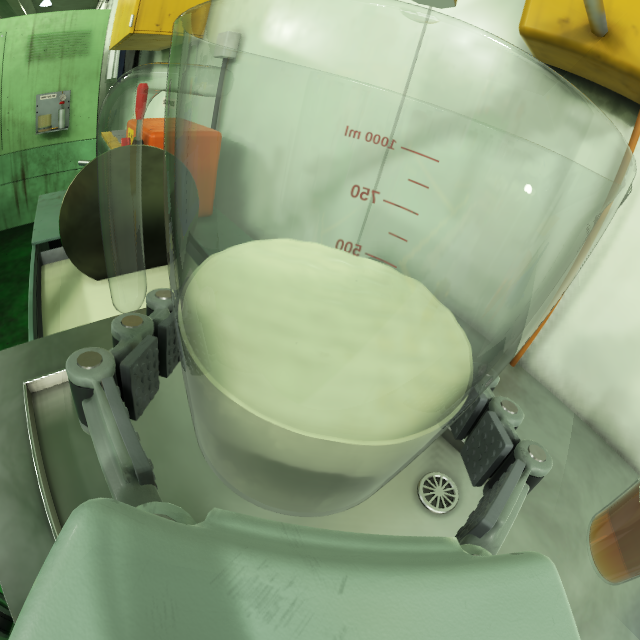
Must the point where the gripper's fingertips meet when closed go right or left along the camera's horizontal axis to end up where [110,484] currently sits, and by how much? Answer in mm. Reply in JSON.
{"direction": "left", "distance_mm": 48}

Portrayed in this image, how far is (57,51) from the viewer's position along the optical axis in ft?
4.091

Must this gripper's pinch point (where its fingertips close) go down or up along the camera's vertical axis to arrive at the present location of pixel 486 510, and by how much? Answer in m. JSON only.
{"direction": "down", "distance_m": 0.041}

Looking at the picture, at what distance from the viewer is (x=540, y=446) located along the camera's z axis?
88 mm

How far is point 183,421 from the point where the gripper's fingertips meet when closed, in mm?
179

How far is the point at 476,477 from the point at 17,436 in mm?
332

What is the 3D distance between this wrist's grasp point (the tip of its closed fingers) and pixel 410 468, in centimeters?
19.3

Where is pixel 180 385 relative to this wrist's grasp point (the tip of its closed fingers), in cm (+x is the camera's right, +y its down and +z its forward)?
(-13.2, 5.5, 13.5)

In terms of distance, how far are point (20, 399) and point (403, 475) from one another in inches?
14.32

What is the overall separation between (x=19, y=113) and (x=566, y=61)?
295.4 cm

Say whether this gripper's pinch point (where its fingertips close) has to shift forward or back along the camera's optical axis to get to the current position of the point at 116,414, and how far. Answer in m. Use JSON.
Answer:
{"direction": "back", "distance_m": 0.085}

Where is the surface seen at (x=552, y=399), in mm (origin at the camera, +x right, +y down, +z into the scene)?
(346, 118, 400)

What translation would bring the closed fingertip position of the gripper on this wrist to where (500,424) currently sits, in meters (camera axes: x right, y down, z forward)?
(0.058, 0.029, -0.053)

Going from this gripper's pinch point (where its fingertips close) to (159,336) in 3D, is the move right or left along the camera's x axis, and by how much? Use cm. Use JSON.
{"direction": "left", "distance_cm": 5.7}

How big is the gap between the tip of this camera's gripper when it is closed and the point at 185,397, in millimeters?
189

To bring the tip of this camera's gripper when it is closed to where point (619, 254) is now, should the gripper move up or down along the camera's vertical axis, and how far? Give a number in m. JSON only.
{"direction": "up", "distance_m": 0.091}

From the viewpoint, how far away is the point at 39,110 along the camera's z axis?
4.727 feet

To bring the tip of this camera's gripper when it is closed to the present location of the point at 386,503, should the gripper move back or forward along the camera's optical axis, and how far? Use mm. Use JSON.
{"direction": "forward", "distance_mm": 90}

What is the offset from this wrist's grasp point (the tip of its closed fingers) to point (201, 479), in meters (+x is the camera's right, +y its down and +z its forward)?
(-0.093, 0.115, 0.072)

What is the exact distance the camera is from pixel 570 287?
366mm
